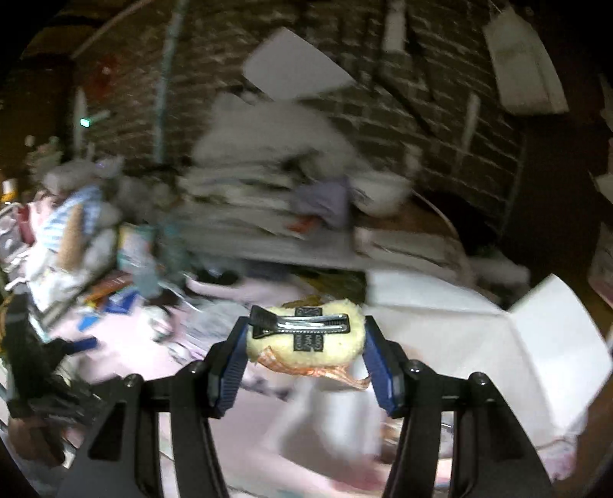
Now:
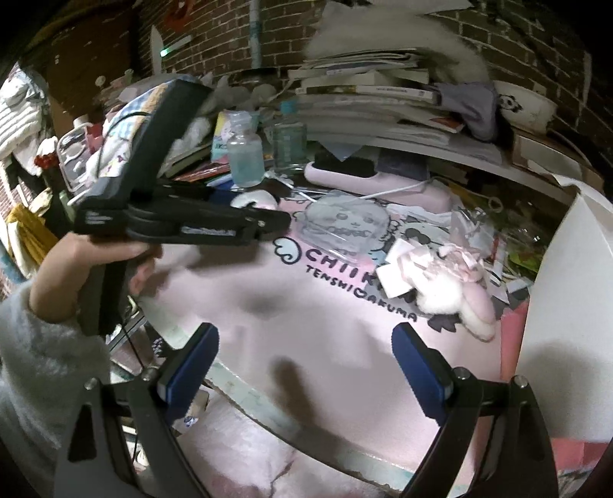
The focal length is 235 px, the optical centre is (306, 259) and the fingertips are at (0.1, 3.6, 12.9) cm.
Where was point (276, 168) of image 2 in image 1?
[168, 277]
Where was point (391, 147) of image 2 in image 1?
[252, 257]
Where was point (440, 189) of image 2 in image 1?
[294, 286]
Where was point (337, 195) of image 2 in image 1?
[213, 304]
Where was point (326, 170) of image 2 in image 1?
[204, 282]
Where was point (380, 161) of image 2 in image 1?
[247, 266]
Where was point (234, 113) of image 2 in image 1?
[133, 227]
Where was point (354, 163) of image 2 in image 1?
[224, 274]
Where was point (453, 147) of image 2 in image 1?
[302, 252]
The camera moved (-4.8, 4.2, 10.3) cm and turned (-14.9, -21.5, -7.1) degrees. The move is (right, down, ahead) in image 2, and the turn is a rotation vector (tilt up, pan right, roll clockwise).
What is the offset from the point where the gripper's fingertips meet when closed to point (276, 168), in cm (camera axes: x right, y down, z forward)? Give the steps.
Same point in image 1: (168, 277)
Lens distortion: too large to triangulate
Depth ≈ 33.1 cm
Right of the camera ≈ -4.5 cm
Down from the camera ≈ -13.6 cm
Offset = (right, down, depth) - fingertips = (-4.5, -13.6, 33.1) - (0.1, 3.6, 12.9) = (-4.6, -17.2, 20.2) cm
Between the fingers? no
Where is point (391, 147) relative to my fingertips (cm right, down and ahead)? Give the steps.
Same point in image 1: (252, 257)
Lens distortion: too large to triangulate
Depth ≈ 26.3 cm
Right of the camera ≈ 11.0 cm
Down from the camera ≈ -14.4 cm
Offset = (right, down, depth) - fingertips = (11.0, -14.4, 26.3) - (0.1, 3.6, 12.9) = (10.9, -18.0, 13.4) cm
Between the fingers? no
